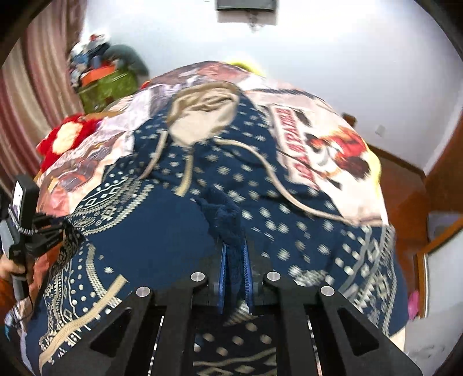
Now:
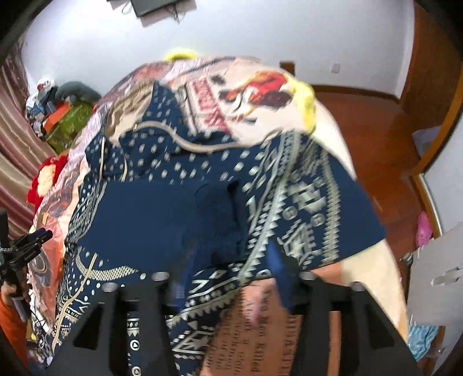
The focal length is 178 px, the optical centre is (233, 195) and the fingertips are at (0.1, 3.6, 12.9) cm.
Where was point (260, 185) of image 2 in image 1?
[363, 274]
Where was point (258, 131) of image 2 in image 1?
[347, 202]
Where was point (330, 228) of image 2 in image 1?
[387, 315]
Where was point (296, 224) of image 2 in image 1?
[372, 310]
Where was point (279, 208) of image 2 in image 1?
[367, 296]
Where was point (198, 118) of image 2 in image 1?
[286, 157]
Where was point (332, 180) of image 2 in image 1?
[394, 275]
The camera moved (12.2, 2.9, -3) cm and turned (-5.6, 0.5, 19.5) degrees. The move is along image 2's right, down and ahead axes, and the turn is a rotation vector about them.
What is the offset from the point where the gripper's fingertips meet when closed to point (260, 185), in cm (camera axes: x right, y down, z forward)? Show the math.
In image 1: (363, 274)
Lens distortion: too large to triangulate
Estimated depth ≈ 16.7 cm
Right of the camera = (x - centre x) * depth / focal length = (260 - 233) * 16.7 / 178 = 2.5 cm
Down from the camera = (y - centre y) * depth / focal length = (185 - 195) * 16.7 / 178 = -0.9 cm
Offset = (right, down, depth) - fingertips = (2.5, -0.9, 16.7) - (0.1, 3.6, 12.9) = (2.4, -4.5, 3.8) cm
Between the fingers? no
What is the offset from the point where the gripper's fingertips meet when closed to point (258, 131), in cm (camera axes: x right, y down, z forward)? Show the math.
In image 1: (347, 202)
Lens distortion: too large to triangulate
Estimated depth ≈ 27.2 cm
Right of the camera ≈ 4.1 cm
Down from the camera ≈ -10.3 cm
Offset = (right, down, depth) - fingertips = (4.1, -10.3, 27.2) - (0.1, 3.6, 12.9) = (4.0, -13.9, 14.3) cm
Between the fingers? no
